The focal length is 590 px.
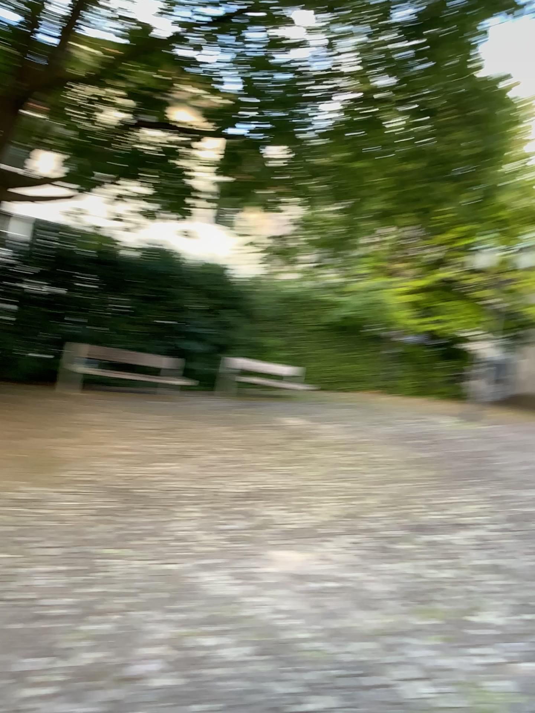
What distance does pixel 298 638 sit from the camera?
8.44 feet

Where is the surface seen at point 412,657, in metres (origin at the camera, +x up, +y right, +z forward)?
(-1.32, 0.62, 2.53)

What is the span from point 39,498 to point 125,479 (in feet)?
2.55

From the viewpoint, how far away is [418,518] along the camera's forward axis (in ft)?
15.0

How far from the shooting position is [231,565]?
3262 millimetres

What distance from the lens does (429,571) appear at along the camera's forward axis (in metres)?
3.57

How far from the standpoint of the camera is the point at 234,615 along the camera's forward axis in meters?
2.69

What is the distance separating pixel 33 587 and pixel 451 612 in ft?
6.75

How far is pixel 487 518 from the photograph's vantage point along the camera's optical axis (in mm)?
4777

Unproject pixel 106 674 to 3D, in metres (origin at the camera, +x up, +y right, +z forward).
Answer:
(-1.17, -0.58, 2.13)

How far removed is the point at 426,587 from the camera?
3.31 m

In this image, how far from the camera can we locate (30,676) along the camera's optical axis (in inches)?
80.7

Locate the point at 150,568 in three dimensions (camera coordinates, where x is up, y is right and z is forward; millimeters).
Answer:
(-1147, -606, 3088)

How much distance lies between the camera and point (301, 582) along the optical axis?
3.17 m
